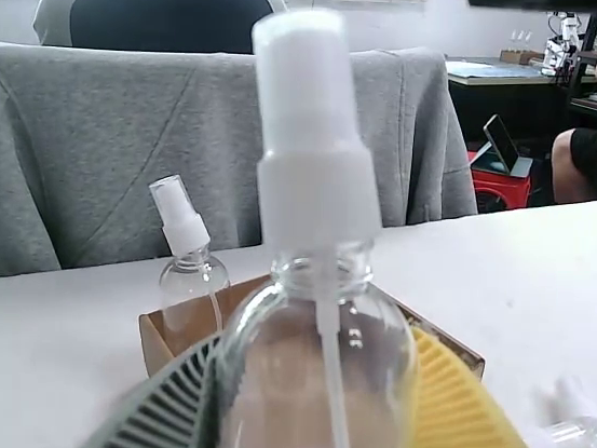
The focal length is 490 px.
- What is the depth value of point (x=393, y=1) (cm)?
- 235.6cm.
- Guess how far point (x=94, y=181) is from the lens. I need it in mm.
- 483mm.
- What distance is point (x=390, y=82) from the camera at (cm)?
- 52.7cm.
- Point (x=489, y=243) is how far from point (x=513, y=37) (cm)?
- 237.3cm.
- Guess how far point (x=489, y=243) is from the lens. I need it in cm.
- 56.1cm.
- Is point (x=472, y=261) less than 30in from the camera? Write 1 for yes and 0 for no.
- 1
